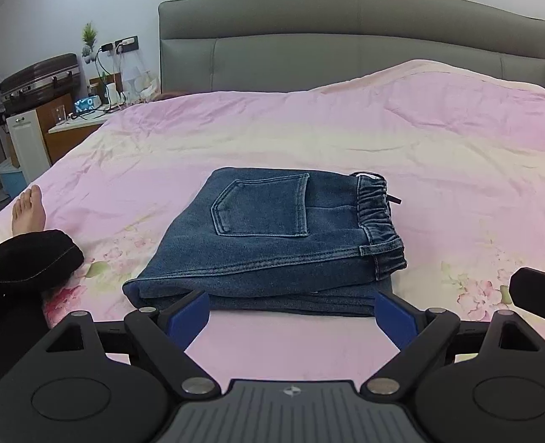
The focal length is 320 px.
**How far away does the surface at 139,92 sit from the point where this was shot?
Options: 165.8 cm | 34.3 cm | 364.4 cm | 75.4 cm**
165.8 cm

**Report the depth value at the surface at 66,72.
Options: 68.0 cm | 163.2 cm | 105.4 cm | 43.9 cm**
163.2 cm

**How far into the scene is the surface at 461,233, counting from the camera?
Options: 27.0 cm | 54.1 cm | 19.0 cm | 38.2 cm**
38.2 cm

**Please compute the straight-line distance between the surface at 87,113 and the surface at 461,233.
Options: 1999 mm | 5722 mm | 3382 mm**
1999 mm

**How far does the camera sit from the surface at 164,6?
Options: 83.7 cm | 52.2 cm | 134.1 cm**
134.1 cm

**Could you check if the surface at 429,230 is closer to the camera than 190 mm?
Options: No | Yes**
No

